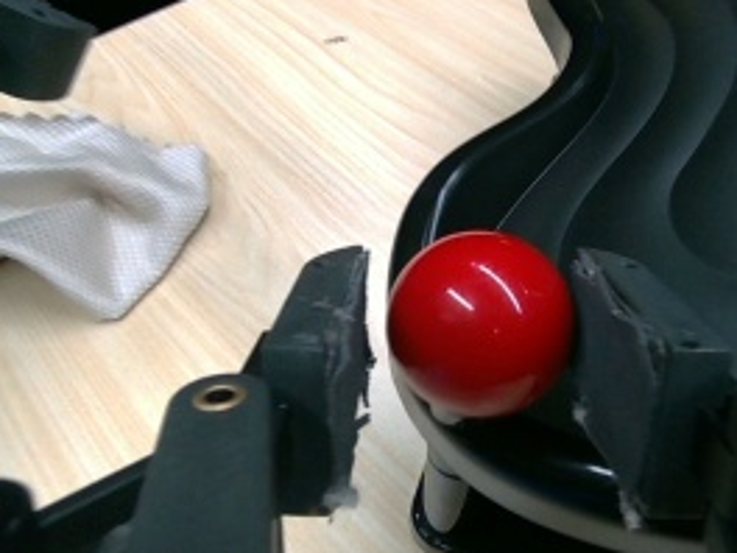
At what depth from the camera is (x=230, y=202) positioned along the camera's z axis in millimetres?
311

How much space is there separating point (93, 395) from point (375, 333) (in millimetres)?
116

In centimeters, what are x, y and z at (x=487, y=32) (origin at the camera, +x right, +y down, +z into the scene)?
(7.8, -16.0, 38.8)

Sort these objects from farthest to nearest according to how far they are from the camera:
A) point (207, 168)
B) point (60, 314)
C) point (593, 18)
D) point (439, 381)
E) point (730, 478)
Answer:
point (207, 168)
point (60, 314)
point (593, 18)
point (439, 381)
point (730, 478)

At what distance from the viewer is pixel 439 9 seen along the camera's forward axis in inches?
15.94

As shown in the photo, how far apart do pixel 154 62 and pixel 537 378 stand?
0.36m

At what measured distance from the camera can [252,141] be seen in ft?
1.11

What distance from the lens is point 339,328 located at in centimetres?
8.0

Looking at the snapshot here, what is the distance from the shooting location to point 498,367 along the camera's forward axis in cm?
8.8

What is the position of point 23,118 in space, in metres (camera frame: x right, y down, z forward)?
(-0.167, -0.077, 0.306)

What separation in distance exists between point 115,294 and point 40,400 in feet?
0.17

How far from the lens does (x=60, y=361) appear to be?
0.27 meters

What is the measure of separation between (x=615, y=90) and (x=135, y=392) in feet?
0.70

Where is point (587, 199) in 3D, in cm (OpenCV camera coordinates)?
(6.2, -2.2, 16.6)

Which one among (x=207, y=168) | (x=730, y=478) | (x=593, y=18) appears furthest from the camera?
(x=207, y=168)

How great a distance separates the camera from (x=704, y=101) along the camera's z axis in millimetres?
175

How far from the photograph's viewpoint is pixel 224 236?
299 mm

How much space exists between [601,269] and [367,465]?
16.0cm

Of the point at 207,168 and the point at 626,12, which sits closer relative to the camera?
the point at 626,12

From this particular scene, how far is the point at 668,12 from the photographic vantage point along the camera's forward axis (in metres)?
0.20

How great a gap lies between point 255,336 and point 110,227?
87 mm

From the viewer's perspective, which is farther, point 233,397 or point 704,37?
point 704,37

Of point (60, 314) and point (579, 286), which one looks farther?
point (60, 314)
